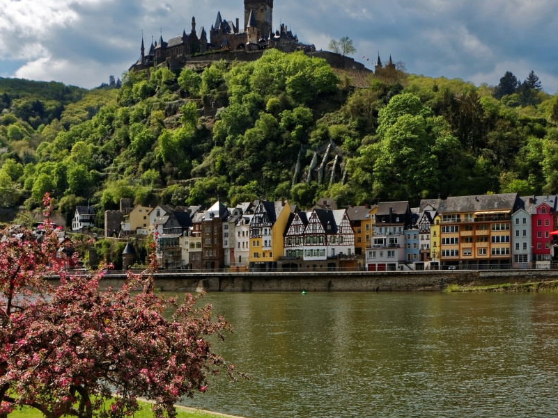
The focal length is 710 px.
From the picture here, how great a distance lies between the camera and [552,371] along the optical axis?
103 ft

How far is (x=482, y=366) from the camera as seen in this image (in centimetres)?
3296

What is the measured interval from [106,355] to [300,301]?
68927 mm

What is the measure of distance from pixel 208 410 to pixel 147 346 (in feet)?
55.0

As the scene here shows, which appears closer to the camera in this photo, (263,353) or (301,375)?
(301,375)

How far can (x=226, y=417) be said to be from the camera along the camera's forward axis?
2054 centimetres

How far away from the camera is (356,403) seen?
2571cm

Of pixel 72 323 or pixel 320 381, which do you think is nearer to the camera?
pixel 72 323

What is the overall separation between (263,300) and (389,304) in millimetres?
16050

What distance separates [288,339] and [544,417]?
2226 centimetres

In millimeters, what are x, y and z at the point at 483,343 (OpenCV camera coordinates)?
(11702, 7760, 40174)

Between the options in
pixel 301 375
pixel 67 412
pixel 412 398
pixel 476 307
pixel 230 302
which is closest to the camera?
pixel 67 412

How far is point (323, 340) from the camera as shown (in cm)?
4330

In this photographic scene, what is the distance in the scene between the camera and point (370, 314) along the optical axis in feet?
194

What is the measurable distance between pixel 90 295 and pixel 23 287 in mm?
868

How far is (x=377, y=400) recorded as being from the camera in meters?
26.1

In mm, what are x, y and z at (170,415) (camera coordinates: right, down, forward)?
(-1234, 2370, 8212)

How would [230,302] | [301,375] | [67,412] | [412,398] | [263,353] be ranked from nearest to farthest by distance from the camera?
[67,412] < [412,398] < [301,375] < [263,353] < [230,302]

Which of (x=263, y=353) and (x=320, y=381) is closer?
(x=320, y=381)

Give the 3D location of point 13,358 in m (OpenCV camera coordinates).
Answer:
(-2.76, 1.56, 7.57)

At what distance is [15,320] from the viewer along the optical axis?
8023 millimetres

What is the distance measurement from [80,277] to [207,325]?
5.51ft

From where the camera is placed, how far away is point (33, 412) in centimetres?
1953
